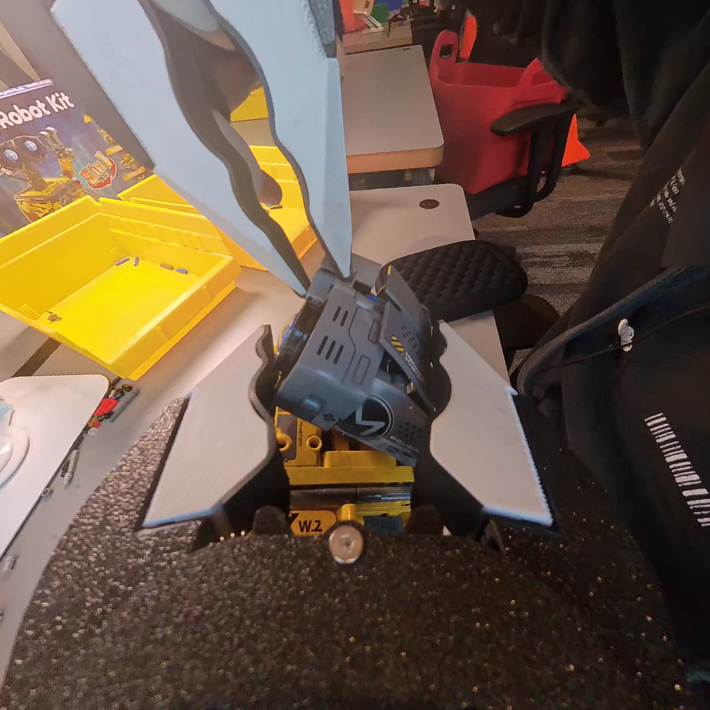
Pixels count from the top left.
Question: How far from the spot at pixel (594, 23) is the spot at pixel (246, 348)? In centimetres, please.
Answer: 31.1cm.

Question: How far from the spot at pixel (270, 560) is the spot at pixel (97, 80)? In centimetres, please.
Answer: 13.6cm.

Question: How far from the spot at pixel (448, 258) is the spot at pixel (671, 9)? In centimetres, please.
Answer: 24.9cm.

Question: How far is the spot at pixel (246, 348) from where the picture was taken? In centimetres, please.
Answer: 11.2cm.

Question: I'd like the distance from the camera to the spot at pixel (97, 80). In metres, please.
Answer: 0.088m.

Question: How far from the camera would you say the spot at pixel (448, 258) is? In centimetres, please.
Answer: 40.3cm.

